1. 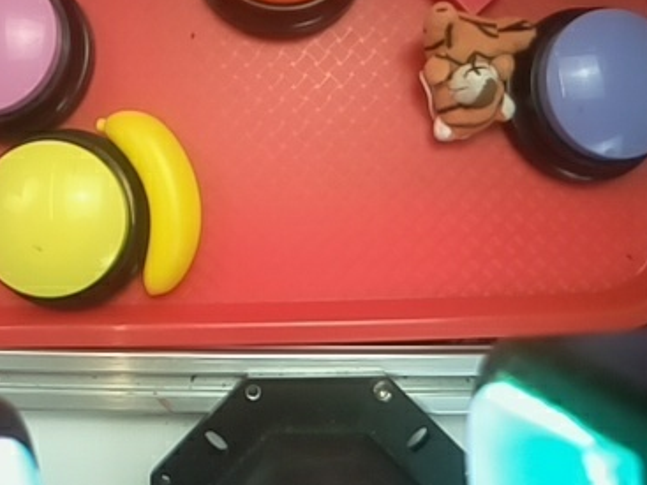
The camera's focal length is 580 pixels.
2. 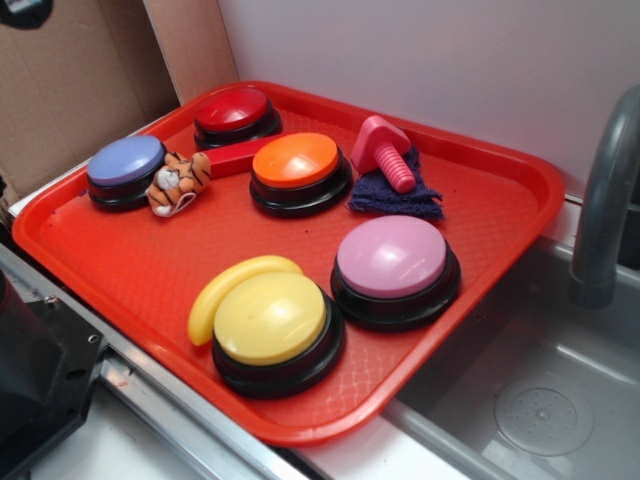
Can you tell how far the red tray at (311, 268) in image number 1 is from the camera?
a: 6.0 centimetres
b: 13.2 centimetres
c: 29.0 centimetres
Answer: c
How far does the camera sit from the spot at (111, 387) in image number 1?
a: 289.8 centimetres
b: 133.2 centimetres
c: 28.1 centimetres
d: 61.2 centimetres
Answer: c
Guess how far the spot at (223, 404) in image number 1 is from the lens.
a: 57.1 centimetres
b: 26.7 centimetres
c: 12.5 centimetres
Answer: b
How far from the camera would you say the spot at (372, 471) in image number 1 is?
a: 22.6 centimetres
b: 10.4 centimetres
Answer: a
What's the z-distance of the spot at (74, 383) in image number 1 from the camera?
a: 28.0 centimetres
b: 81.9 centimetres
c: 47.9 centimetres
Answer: a
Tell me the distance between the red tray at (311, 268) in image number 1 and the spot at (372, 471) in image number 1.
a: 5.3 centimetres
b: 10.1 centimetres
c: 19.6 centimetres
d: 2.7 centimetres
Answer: b
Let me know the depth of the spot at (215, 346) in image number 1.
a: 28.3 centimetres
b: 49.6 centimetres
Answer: a
